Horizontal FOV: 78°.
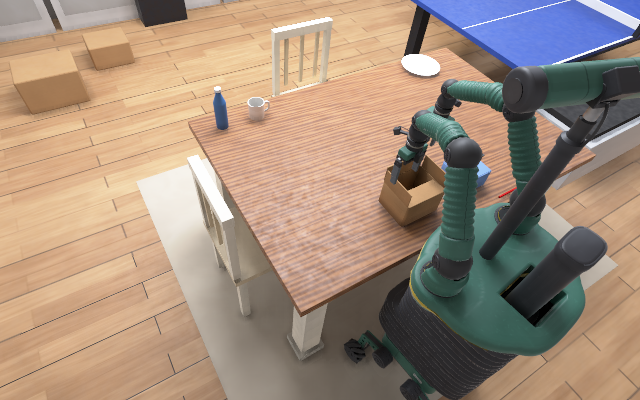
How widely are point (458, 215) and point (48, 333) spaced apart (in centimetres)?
222.1

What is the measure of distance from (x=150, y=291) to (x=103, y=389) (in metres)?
0.54

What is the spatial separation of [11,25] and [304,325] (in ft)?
13.48

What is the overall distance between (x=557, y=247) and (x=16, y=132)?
11.979 ft

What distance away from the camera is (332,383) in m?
2.08

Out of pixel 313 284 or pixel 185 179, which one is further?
pixel 185 179

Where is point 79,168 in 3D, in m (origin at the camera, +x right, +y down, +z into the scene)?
(-1.748, -0.229, 2.883)

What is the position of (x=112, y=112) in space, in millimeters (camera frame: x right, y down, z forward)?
(-1725, -728, 3299)

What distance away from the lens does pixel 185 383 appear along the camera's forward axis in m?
2.02

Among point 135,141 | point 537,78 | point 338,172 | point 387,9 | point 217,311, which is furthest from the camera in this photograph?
point 387,9

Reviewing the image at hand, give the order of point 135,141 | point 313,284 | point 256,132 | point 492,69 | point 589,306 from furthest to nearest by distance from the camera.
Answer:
point 492,69 > point 135,141 > point 589,306 > point 256,132 > point 313,284

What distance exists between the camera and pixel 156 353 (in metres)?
2.11

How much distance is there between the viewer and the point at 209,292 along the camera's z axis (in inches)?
92.31

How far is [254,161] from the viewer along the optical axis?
1981 millimetres

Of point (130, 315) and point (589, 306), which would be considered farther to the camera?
point (589, 306)

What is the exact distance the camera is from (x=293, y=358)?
2.14 meters

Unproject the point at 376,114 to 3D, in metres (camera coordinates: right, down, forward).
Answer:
(0.327, -0.495, 2.299)

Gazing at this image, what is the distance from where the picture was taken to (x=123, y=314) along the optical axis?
2.23 m

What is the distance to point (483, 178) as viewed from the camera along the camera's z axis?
1.93 meters

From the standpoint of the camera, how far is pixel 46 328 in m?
2.15

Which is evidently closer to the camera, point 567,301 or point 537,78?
point 537,78

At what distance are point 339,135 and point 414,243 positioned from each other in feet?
2.46

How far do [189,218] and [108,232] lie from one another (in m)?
0.51
